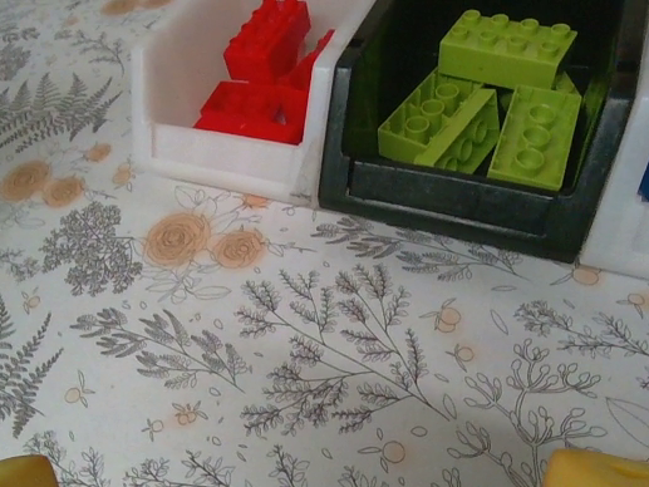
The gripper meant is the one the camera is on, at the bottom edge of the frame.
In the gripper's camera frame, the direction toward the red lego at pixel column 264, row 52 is up.
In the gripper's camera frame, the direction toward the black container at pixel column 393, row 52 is up.
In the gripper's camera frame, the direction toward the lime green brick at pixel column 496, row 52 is up.
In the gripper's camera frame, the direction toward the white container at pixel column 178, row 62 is up.
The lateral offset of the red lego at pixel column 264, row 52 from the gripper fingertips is 1.8 centimeters left.
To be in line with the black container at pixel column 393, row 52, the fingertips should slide 5.3 centimeters right.
